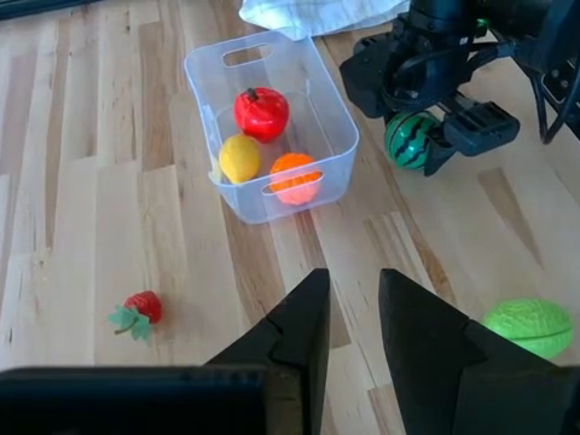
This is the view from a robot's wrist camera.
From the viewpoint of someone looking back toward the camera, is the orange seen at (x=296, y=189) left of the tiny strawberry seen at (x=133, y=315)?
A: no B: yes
B: yes
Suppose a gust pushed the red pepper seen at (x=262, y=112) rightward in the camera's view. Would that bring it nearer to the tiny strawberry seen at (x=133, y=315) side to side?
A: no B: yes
A: no
